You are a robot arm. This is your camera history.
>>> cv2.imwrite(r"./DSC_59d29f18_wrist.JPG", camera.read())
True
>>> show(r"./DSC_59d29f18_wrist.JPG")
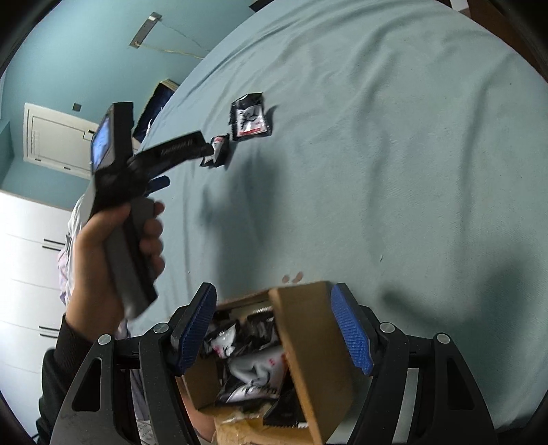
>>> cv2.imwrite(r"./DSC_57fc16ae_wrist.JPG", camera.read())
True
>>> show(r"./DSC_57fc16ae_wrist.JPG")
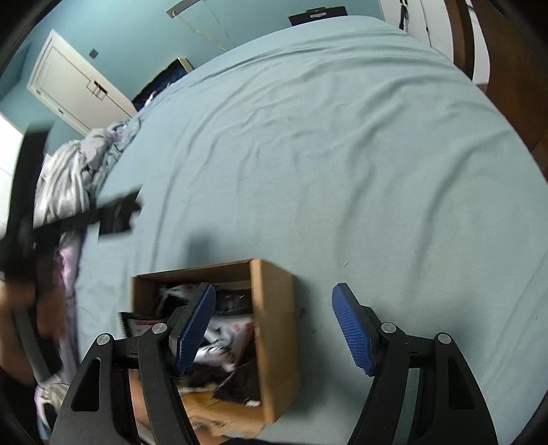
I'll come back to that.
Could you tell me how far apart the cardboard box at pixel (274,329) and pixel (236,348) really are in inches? 1.3 in
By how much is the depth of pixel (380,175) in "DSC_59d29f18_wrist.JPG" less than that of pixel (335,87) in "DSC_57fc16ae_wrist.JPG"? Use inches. 4.8 in
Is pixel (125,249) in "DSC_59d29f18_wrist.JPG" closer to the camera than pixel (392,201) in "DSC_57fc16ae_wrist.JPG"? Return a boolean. true
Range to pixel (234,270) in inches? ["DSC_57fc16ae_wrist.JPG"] 7.0 in
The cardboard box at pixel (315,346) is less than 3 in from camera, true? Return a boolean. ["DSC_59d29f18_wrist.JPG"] false
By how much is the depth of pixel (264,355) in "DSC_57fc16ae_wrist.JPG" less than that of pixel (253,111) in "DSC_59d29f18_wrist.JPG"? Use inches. 5.7 in
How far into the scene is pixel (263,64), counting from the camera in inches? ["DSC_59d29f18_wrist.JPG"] 12.3 in
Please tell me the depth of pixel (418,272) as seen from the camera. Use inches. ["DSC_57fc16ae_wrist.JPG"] 6.2 in
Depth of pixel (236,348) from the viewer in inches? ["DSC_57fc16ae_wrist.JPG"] 5.0 in
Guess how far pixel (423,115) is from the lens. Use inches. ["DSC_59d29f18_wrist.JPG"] 5.4 in
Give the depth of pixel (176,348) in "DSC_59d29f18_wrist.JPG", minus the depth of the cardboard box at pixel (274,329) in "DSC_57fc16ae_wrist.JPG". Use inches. -3.0 in
